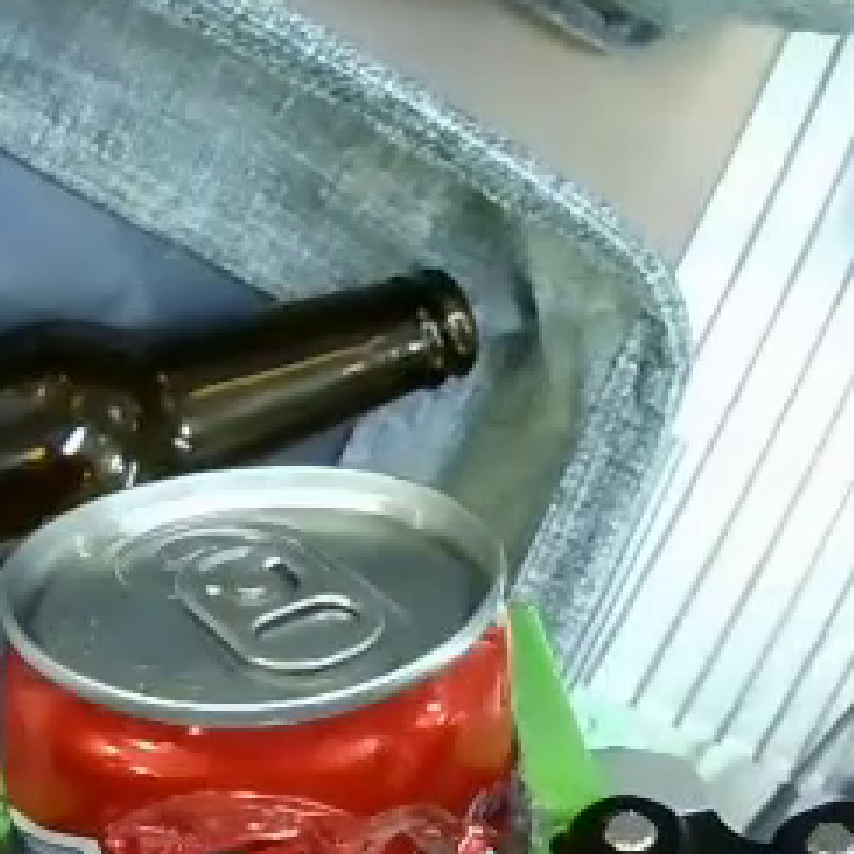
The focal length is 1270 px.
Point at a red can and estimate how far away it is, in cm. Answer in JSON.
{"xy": [257, 747], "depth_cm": 11.2}
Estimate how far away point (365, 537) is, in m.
0.142
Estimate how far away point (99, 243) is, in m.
0.284
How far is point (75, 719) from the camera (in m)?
0.116
